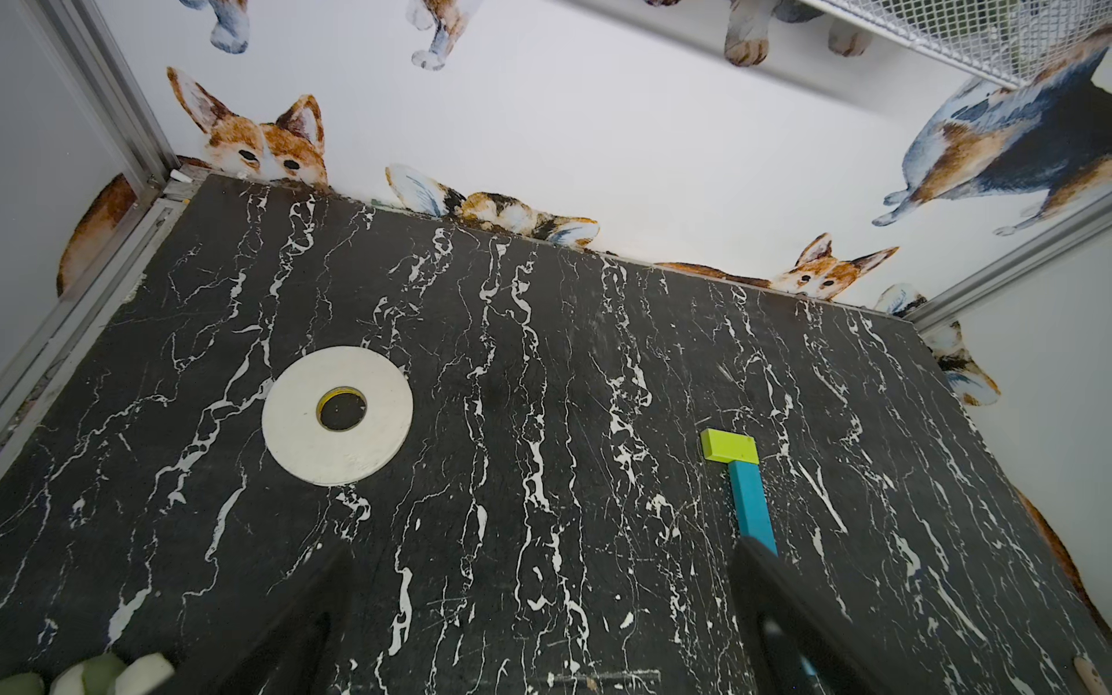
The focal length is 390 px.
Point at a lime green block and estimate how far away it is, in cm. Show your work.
Position in the image: (727, 447)
Edge pixels: (701, 443), (756, 452)
Apparent size = √((756 − 701)² + (452 − 443)²) = 56 px
Actual size ≈ 6.5 cm
Distance from the camera = focal length × actual size / apparent size = 390 × 6.5 / 56 = 45.3 cm
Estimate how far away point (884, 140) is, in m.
0.458
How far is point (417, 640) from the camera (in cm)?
28.9
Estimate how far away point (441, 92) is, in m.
0.418
